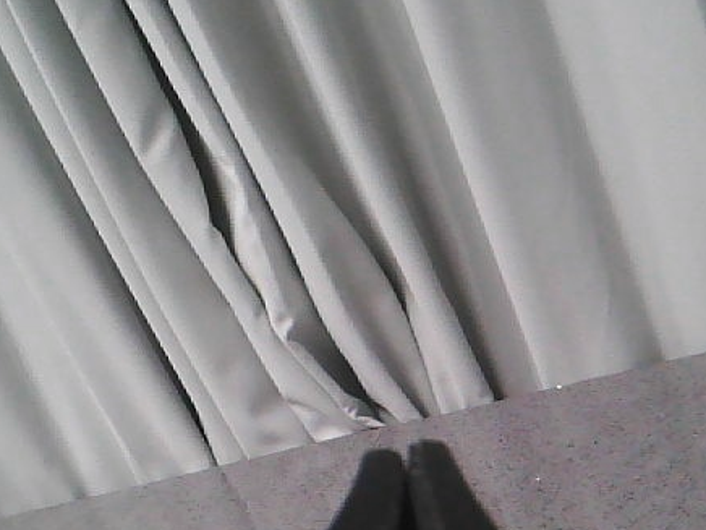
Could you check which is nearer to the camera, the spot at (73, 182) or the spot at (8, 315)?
spot at (73, 182)
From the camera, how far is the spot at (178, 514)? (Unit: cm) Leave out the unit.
80.2
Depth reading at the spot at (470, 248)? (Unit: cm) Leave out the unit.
72.7
